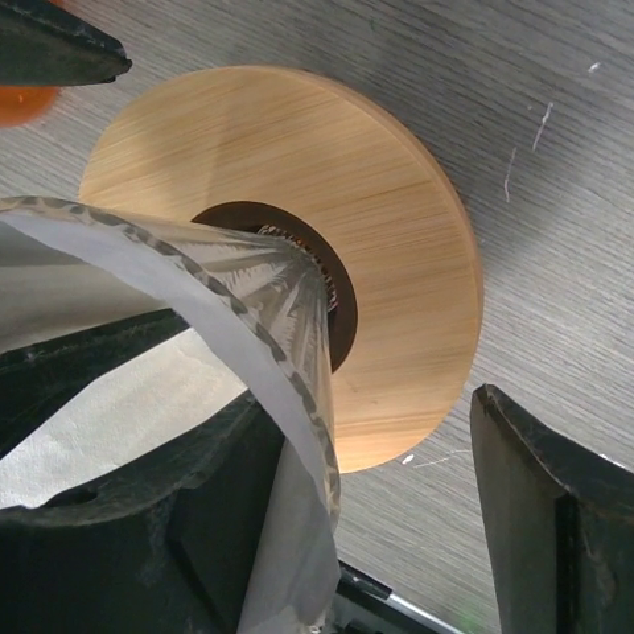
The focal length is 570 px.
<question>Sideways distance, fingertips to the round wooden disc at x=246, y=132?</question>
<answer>My estimate is 0.031m left.</answer>
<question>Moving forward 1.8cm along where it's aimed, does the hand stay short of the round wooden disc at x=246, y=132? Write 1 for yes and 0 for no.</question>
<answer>1</answer>
